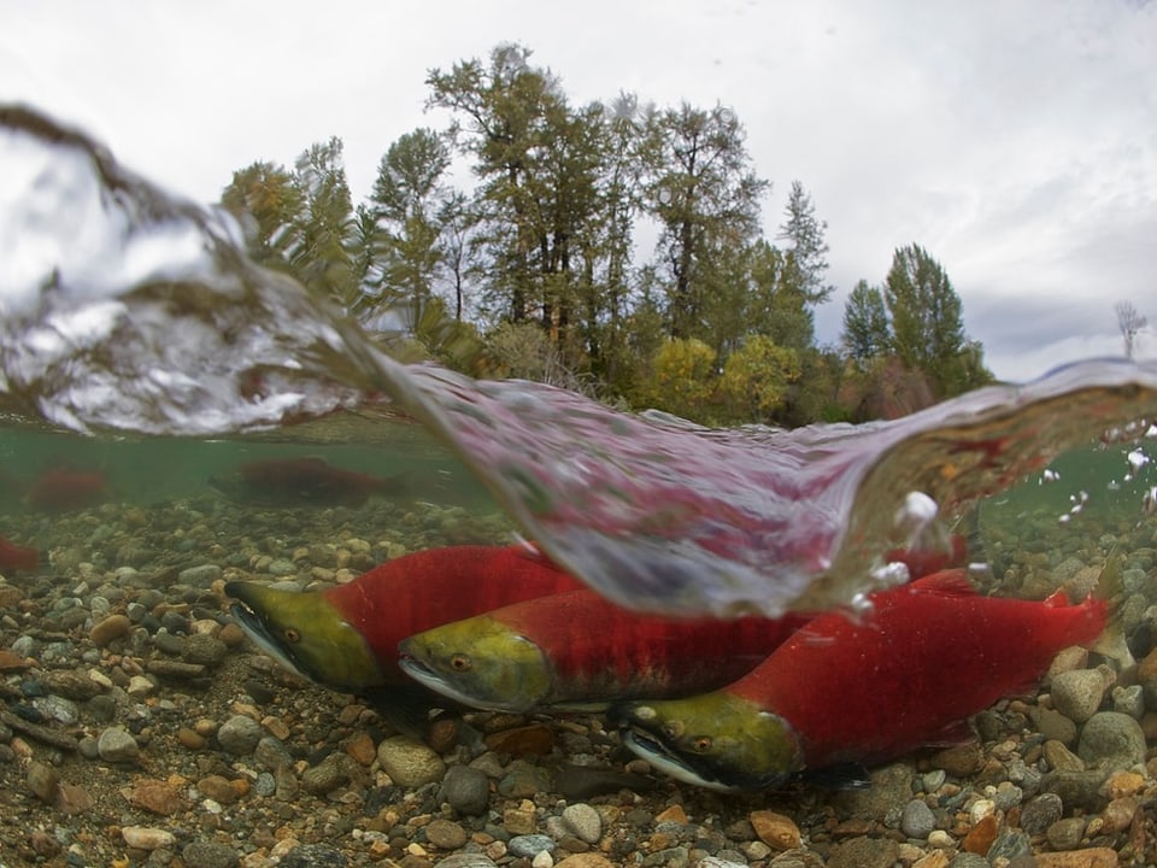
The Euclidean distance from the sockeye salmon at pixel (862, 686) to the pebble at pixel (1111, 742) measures one foot.
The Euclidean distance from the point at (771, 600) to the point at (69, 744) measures three feet.
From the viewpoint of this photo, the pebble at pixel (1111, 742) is five feet away.
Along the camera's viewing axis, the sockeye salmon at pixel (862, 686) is four feet out.
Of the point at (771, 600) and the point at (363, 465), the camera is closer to the point at (771, 600).
